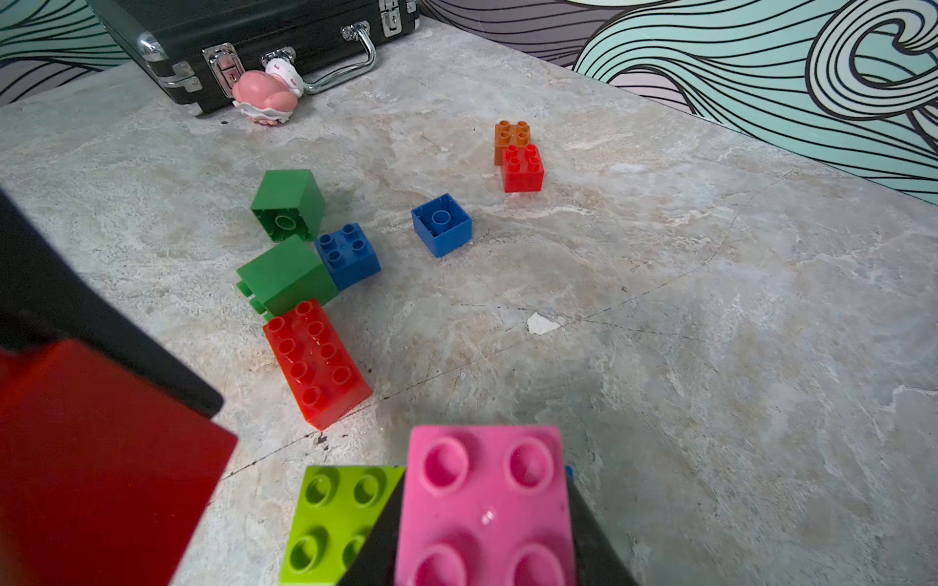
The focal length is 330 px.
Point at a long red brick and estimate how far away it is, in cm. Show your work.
Position in the image: (317, 363)
Edges: (284, 314), (344, 414)
Size in the image = √((344 − 284)² + (414 − 314)²) = 117 px
Physical size ≈ 6.7 cm
Depth = focal length × physical size ÷ size in the image = 330 × 6.7 ÷ 117 = 18.9 cm
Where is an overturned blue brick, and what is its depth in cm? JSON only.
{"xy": [442, 222], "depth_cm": 23.9}
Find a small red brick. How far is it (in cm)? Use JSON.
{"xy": [523, 170], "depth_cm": 27.6}
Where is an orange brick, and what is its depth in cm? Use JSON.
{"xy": [512, 132], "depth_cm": 31.1}
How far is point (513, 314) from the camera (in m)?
0.22
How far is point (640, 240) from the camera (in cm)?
26.3
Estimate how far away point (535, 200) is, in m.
0.28
